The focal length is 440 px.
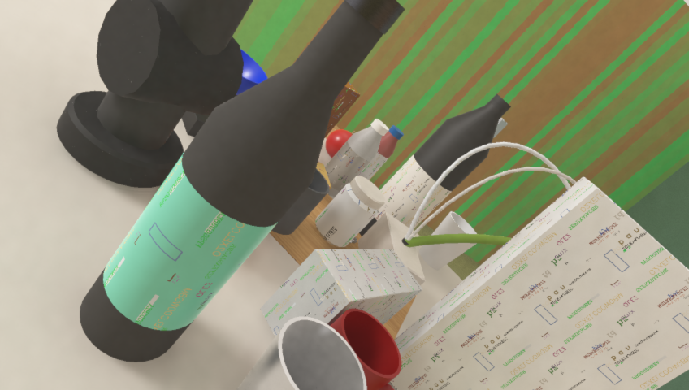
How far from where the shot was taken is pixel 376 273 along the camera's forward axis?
46.4 cm

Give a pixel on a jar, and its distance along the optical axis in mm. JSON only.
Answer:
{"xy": [349, 212], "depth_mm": 625}

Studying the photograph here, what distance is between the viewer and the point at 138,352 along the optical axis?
316 millimetres

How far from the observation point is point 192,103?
0.443 metres

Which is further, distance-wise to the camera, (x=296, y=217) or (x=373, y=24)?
(x=296, y=217)

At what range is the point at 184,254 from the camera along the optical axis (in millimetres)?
274

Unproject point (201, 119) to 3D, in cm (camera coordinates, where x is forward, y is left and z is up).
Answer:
(60.9, 19.8, 10.4)

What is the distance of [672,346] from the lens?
41.1 centimetres

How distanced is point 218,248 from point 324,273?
0.499 feet

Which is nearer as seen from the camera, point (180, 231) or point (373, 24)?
point (373, 24)

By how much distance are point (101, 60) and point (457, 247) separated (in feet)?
2.133

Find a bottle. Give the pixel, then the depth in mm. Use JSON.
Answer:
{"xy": [354, 156], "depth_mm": 759}

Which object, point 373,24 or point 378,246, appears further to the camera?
point 378,246

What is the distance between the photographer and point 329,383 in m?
0.339

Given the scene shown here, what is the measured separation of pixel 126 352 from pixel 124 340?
13mm

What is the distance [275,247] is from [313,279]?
0.151 m

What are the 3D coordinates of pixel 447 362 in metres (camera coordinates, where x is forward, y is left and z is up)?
(0.479, -0.112, -0.182)

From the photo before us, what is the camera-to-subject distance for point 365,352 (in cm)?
42.1

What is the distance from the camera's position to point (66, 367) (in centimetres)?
28.8
